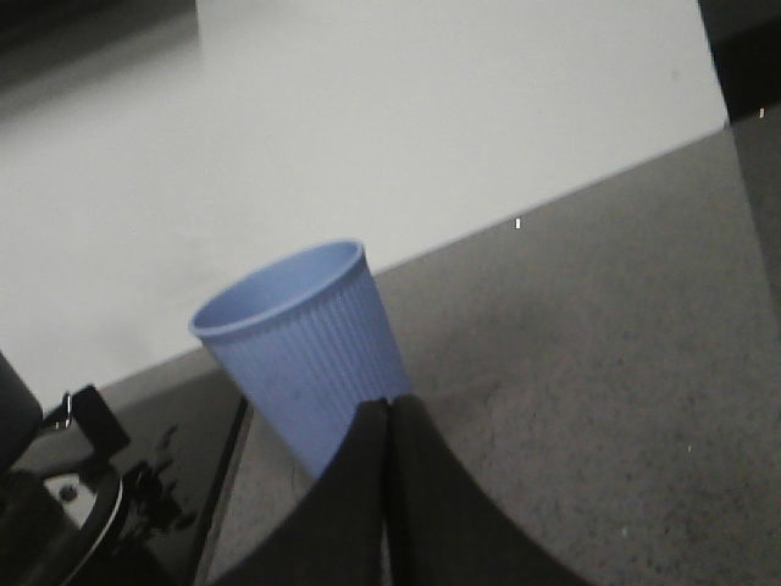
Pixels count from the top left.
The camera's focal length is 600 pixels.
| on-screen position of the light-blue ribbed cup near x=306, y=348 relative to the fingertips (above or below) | above |
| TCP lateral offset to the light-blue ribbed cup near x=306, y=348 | 3 cm left |
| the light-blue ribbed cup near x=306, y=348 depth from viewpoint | 23 cm |
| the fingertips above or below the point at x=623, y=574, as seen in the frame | above |
